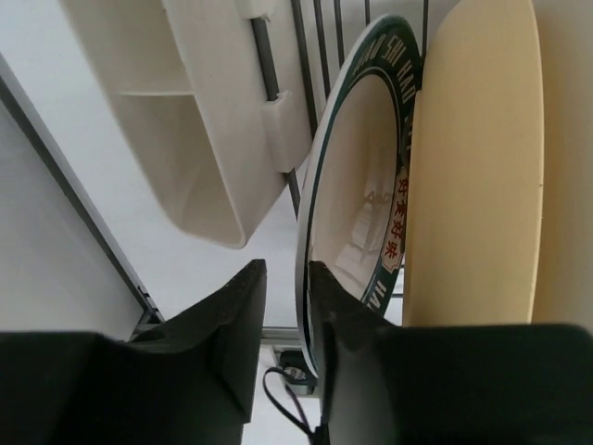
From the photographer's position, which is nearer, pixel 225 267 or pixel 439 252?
pixel 439 252

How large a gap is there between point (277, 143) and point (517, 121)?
8.6 cm

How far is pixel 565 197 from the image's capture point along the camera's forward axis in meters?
0.087

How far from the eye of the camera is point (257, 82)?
0.440ft

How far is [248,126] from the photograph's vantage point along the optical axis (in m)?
0.134

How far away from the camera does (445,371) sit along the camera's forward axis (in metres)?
0.031

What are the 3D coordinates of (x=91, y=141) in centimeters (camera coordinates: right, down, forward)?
(-17.6, -7.3, 30.5)

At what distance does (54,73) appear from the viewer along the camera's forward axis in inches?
10.65

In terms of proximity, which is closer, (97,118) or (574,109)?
(574,109)

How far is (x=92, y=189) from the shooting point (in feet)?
1.115

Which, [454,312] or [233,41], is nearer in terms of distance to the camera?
[454,312]

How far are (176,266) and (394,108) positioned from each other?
11.64 inches

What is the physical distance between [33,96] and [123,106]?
0.220m

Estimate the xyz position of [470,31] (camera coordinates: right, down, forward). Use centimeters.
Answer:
(5.0, -5.7, 10.5)

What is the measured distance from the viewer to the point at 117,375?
0.035 meters

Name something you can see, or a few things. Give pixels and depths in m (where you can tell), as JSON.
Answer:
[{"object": "tan plate", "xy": [473, 167], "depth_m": 0.094}, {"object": "cream plastic holder", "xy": [185, 140], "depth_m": 0.157}, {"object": "green-rimmed white plate", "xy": [356, 185]}]

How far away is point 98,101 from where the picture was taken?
0.280 m

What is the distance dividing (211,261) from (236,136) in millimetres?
270
